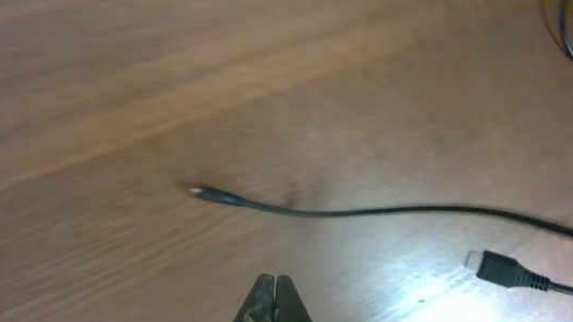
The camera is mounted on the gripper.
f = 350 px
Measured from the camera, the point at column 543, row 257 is 41 centimeters away.
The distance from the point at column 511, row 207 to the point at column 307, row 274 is 26 centimeters.
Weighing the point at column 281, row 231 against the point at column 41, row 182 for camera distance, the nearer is the point at column 41, row 182.
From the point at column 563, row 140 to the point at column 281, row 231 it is 39 centimeters.
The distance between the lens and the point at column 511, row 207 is 41 centimeters.
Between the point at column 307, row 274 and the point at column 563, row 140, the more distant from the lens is the point at column 563, row 140.
